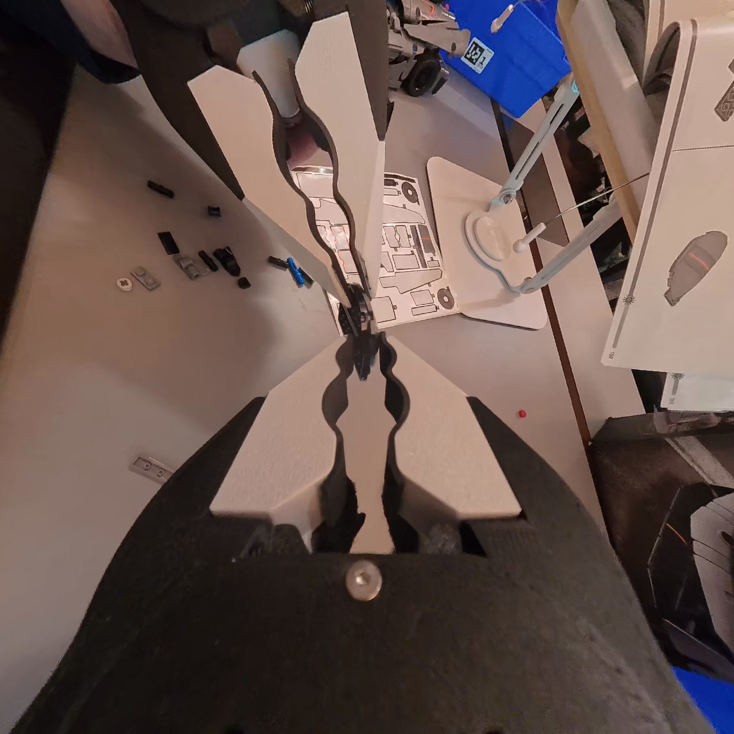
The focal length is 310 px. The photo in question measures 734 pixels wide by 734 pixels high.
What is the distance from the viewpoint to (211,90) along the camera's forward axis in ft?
0.38

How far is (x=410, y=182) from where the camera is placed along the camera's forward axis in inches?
13.41

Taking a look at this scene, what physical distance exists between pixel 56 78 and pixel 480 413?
341mm

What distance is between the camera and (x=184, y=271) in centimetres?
21.5

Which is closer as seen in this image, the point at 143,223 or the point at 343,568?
the point at 343,568

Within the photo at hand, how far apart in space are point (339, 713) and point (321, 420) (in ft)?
0.18

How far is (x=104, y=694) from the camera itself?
3.8cm

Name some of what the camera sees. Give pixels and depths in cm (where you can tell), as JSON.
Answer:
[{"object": "open instruction booklet", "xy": [683, 222], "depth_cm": 18.5}, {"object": "white book stand", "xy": [492, 238], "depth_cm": 38.4}, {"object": "blue pin", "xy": [296, 272]}, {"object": "tiny red stud", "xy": [522, 413], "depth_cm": 33.1}, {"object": "sticker sheet", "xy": [413, 254], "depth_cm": 32.5}]

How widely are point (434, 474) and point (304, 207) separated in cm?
11.9

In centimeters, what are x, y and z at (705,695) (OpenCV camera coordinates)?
(24.0, 23.4, 21.9)

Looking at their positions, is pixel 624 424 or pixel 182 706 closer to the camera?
pixel 182 706

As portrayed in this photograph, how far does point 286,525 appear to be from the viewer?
0.197 ft

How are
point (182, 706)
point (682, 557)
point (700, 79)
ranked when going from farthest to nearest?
point (682, 557) → point (700, 79) → point (182, 706)

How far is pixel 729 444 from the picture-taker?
27.0 centimetres

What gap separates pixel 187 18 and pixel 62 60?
20.3 cm

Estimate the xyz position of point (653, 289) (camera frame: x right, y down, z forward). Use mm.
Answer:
(184, -50, 198)

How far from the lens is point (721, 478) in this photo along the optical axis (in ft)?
0.89

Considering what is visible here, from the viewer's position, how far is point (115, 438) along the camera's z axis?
175 mm
